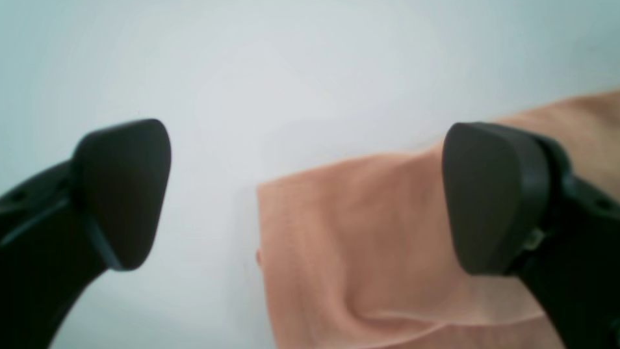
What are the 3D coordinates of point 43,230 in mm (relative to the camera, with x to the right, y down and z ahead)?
(-47, 10, 62)

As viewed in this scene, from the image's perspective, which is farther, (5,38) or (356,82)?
(5,38)

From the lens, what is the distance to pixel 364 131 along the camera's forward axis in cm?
14.9

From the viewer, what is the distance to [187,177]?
18.4cm

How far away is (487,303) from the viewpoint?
118 millimetres

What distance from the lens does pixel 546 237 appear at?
0.07 m

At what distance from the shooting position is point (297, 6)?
171 millimetres

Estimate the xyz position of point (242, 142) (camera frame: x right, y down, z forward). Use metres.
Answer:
(-0.033, -0.016, 0.174)

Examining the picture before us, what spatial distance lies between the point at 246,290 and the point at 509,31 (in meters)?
0.15

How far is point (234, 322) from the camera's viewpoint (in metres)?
0.16

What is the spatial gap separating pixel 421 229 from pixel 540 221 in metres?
0.06

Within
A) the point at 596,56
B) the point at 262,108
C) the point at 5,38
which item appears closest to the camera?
the point at 596,56

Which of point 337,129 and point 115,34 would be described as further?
point 115,34

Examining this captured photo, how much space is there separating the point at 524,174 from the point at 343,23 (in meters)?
0.12

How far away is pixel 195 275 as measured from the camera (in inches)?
6.85

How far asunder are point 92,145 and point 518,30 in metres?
0.14

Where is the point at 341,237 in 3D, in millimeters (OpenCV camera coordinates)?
(12, 24, 138)

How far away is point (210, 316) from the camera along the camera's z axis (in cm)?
16.7

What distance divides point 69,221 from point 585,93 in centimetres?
15.6

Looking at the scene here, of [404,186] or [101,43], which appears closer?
[404,186]

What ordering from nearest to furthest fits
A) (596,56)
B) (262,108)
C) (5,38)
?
(596,56) → (262,108) → (5,38)

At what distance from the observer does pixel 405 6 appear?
0.15m

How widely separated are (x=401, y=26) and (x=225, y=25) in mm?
94
